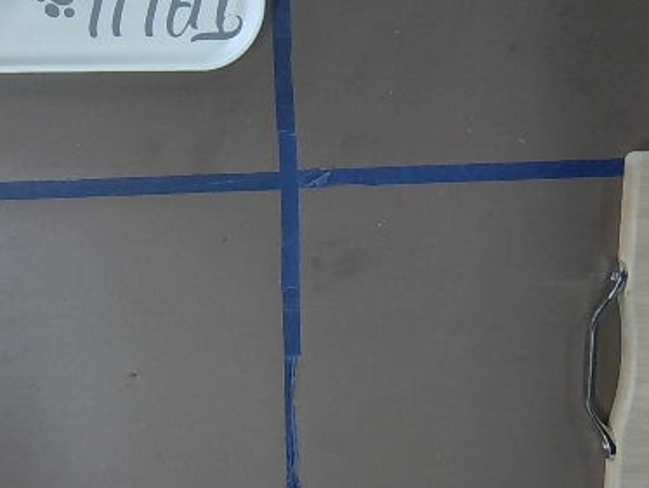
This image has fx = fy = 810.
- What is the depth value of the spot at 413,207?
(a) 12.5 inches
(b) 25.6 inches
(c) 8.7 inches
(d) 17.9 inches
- d
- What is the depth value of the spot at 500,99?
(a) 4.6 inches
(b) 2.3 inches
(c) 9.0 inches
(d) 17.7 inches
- d
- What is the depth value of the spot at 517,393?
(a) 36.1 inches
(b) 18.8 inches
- b
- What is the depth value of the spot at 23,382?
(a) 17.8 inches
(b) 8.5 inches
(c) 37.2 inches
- a
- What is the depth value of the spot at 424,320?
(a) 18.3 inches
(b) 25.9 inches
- a
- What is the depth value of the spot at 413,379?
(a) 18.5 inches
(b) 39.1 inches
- a
